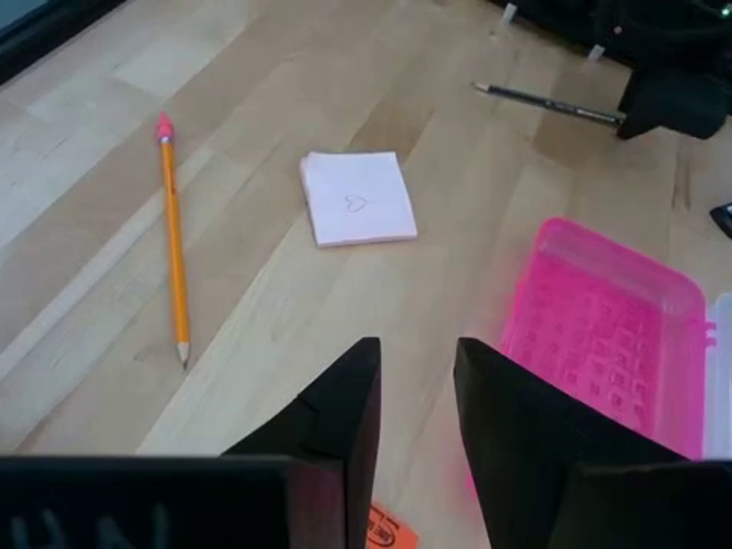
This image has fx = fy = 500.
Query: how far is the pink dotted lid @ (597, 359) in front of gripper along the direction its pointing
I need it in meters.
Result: 0.215
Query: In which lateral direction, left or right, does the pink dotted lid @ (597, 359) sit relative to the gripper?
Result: right
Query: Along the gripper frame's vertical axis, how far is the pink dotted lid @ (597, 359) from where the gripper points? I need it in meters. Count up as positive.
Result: -0.118
